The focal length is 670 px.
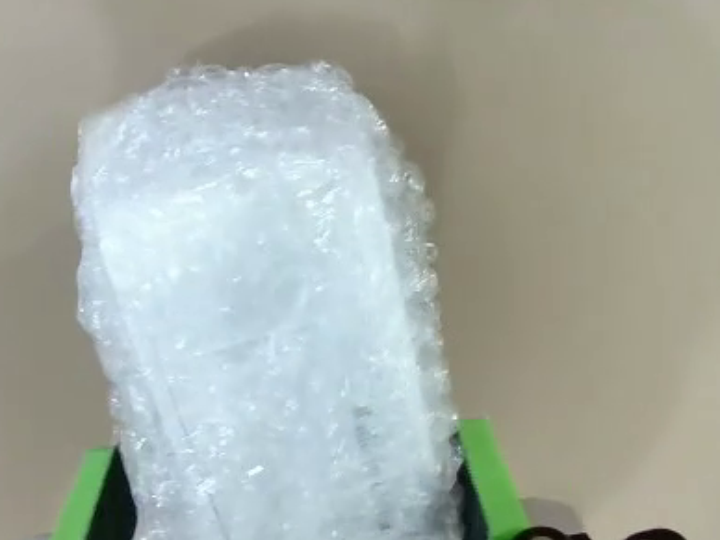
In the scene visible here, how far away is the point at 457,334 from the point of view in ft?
0.642

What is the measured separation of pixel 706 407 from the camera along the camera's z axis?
0.201 metres

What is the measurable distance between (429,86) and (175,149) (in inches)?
3.56

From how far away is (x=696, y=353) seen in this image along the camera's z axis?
0.195 m

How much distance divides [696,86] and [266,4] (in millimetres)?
120

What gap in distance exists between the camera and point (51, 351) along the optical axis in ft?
0.669

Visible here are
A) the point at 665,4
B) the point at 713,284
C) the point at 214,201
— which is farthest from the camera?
the point at 713,284

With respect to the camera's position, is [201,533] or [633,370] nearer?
[201,533]

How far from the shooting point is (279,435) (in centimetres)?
11.2

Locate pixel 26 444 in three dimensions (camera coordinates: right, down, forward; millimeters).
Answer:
(-120, 64, 218)

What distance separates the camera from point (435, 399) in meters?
0.118

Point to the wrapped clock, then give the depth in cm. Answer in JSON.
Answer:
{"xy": [262, 351], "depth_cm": 10.7}

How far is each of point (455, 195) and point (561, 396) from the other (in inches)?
2.84

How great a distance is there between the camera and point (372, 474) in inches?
4.63

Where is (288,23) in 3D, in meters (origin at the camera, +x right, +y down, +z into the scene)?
(-0.018, -0.065, 0.168)

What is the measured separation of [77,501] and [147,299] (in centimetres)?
4.5

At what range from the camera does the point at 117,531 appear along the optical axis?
11.7 cm
